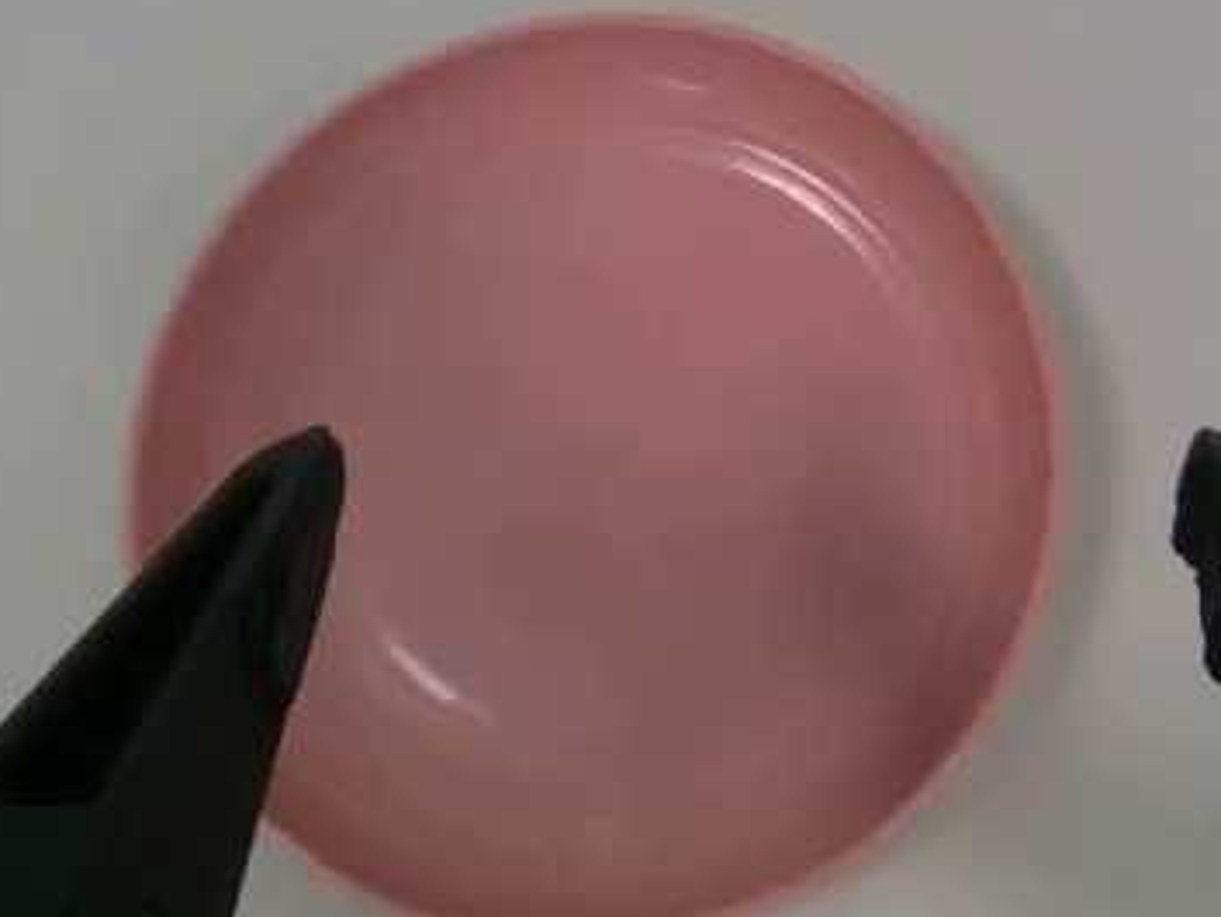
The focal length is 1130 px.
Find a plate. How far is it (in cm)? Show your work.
Position in the image: (593, 475)
Endpoints: (393, 73), (819, 873)
Apparent size = √((819 − 393)² + (873 − 73)²) = 906 px
True size ≈ 17.2 cm
Distance from the camera = focal length × true size / apparent size = 1130 × 17.2 / 906 = 21.5 cm
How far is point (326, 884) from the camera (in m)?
0.214
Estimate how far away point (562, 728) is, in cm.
21.4
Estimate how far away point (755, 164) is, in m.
0.215
